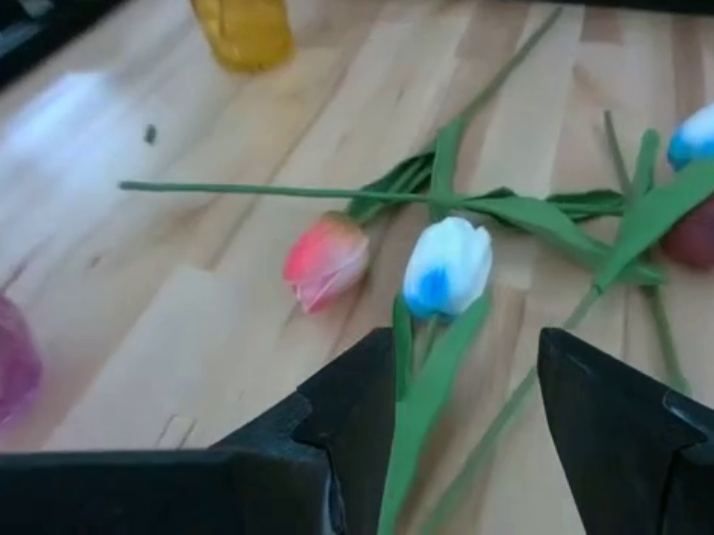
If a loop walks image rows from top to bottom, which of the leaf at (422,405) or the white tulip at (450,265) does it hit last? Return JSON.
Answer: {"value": "the leaf"}
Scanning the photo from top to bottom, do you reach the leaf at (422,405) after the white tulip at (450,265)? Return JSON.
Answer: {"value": "yes"}
